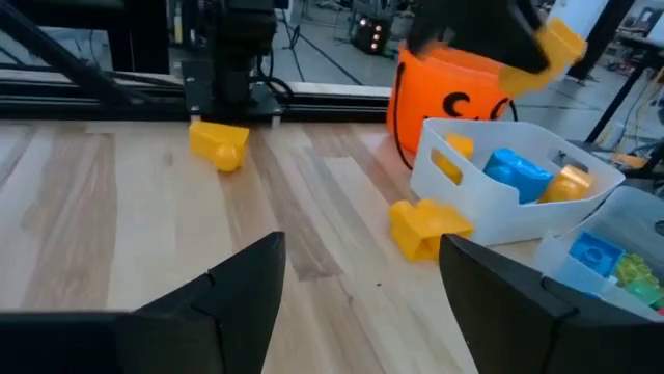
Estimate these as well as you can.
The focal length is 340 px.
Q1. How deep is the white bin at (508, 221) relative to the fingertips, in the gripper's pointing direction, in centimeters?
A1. 20.0 cm

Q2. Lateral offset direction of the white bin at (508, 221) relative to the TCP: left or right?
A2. right

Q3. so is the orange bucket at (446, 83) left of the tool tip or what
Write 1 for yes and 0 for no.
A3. 0

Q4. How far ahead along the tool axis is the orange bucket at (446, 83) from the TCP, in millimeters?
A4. 339 mm

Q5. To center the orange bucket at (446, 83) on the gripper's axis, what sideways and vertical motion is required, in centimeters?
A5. right: 12.8 cm, then up: 3.1 cm

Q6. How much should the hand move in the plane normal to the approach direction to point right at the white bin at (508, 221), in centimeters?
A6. right: 15.9 cm, then down: 8.9 cm

